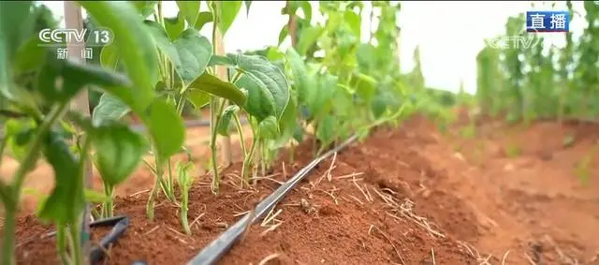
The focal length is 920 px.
- point-to-point distance the broad green leaf at pixel (73, 79)–the plant stem at pixel (213, 143): 0.67 meters.
- nearer the camera, the broad green leaf at pixel (73, 79) or the plant stem at pixel (213, 143): The broad green leaf.
- the broad green leaf at pixel (73, 79) span: 0.11 meters.
- the green plant at pixel (184, 190) maximum length: 0.12 meters.
